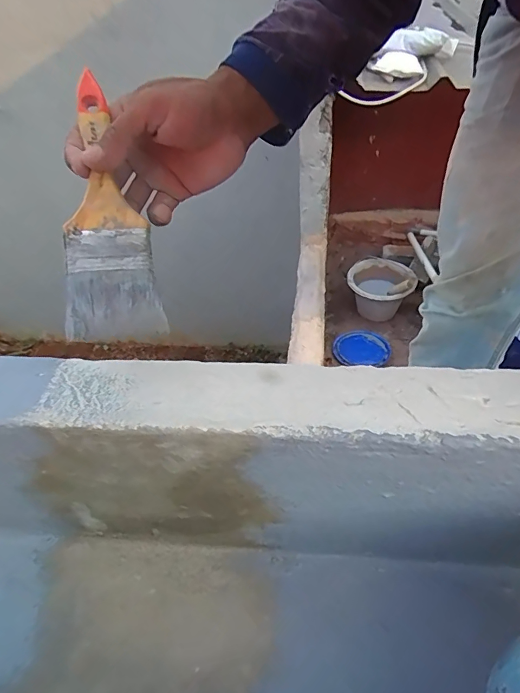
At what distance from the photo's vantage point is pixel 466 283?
54.4 centimetres

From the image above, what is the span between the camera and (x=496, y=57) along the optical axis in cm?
43.7

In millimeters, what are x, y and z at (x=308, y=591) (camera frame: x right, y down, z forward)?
(53, 270, 462)

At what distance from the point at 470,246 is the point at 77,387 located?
0.48 metres

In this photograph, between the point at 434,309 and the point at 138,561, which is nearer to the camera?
the point at 138,561

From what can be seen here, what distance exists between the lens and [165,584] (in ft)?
1.54

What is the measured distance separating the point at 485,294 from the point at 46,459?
1.769 feet

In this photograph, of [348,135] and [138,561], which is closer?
[138,561]

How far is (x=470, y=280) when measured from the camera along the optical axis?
53.8cm

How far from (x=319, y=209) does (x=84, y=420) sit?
1324 mm

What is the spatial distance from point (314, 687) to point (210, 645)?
0.11 meters

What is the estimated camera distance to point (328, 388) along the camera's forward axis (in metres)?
0.37

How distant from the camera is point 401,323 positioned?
1580 millimetres

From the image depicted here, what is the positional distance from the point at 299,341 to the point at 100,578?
88.4 cm

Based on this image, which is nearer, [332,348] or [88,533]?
[88,533]

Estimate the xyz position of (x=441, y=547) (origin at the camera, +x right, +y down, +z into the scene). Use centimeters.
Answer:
(19.4, 21.6, 44.8)

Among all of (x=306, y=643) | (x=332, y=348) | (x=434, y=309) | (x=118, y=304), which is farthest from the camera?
(x=332, y=348)

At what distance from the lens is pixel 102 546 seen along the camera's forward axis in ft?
1.64

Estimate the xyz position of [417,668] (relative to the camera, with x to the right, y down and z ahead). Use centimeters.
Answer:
(15.7, 32.1, 41.7)

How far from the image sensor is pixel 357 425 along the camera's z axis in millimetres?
338

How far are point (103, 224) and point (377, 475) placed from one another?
0.30m

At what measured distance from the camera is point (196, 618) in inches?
17.57

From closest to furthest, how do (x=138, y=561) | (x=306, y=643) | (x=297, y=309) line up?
(x=306, y=643) < (x=138, y=561) < (x=297, y=309)
